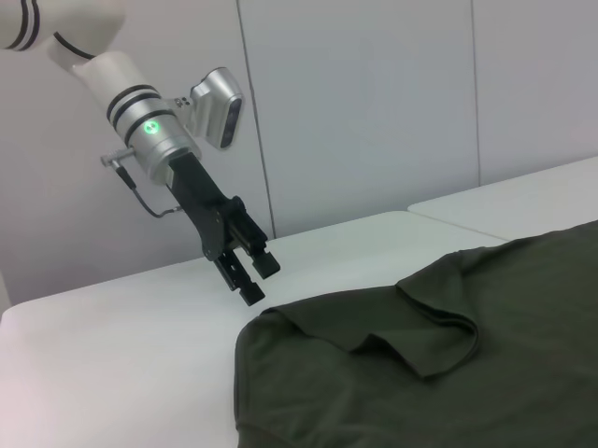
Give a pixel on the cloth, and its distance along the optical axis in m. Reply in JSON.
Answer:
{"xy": [420, 374], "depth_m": 0.441}

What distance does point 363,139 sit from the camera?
0.960 m

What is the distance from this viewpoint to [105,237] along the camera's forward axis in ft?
2.806

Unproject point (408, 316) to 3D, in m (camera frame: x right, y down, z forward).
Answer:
(0.098, 0.086, 0.533)

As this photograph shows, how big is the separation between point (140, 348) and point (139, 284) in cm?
21.1

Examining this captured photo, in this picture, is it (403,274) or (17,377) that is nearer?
(17,377)

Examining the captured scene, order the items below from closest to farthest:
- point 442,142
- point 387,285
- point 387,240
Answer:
point 387,285
point 387,240
point 442,142

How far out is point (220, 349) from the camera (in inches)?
21.43

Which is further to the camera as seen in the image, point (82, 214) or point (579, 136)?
point (579, 136)

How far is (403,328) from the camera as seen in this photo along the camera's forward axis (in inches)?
20.21

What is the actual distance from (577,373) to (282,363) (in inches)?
9.21

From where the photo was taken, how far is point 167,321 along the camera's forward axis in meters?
0.633

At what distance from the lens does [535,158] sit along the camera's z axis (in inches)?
42.80

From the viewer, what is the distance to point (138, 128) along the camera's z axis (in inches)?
22.64

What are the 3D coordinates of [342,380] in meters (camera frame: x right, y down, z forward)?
(0.030, 0.124, 0.454)

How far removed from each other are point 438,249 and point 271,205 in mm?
311

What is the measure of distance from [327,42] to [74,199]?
45.4 centimetres

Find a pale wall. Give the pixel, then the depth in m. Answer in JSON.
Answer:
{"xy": [374, 93], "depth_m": 0.946}

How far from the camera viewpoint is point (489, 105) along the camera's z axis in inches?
40.34
